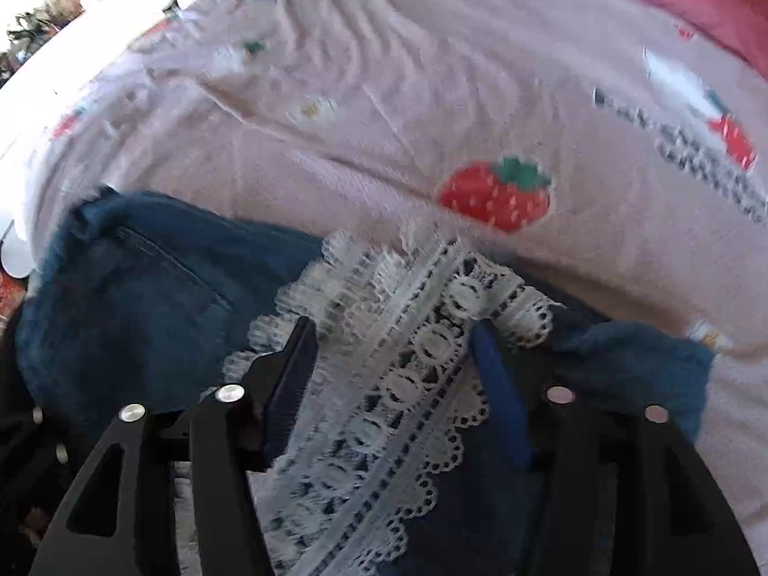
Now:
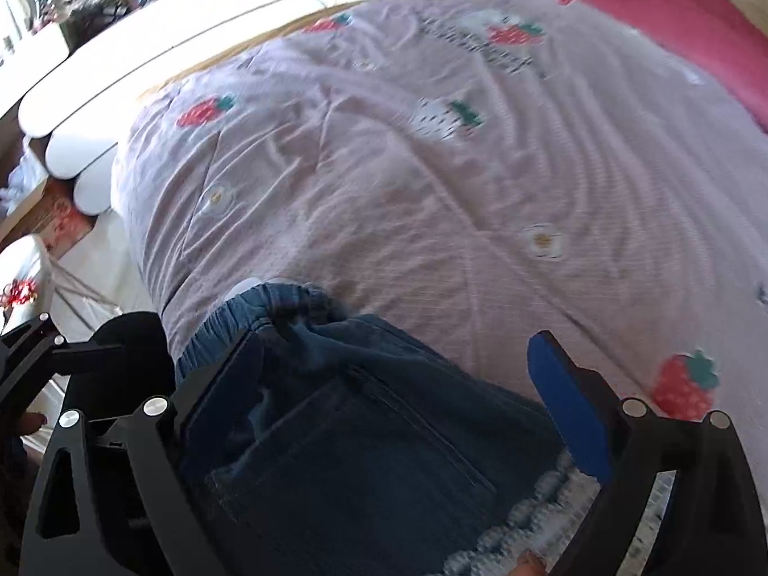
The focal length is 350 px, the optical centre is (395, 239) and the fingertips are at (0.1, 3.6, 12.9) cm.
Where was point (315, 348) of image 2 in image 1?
[95, 221]
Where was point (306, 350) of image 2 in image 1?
[88, 224]
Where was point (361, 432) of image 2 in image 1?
[124, 277]
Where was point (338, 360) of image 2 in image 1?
[110, 224]
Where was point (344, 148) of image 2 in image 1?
[159, 107]
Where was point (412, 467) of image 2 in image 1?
[162, 300]
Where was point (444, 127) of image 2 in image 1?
[233, 61]
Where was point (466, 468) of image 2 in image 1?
[205, 291]
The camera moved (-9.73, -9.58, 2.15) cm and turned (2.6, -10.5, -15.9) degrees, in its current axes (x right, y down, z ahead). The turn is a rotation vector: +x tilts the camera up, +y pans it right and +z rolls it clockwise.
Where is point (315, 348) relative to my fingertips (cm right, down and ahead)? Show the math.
Match in image 1: (95, 221)
Lens distortion: too large to triangulate
Depth by eye ≈ 14.9 cm
Right of the camera ≈ -3.6 cm
Down from the camera ≈ 4.9 cm
Offset = (right, down, depth) − fingertips = (-3.6, 4.9, 14.9) − (0.1, 3.6, 12.9) = (-3.7, 1.3, 2.0) cm
Between the fingers? no
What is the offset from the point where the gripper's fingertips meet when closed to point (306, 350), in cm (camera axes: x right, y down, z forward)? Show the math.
Match in image 1: (88, 224)
Lens distortion: too large to triangulate
Depth by eye ≈ 14.8 cm
Right of the camera ≈ -4.0 cm
Down from the camera ≈ 5.0 cm
Offset = (right, down, depth) − fingertips = (-4.0, 5.0, 14.8) − (0.1, 3.6, 12.9) = (-4.1, 1.4, 1.9) cm
Between the fingers? no
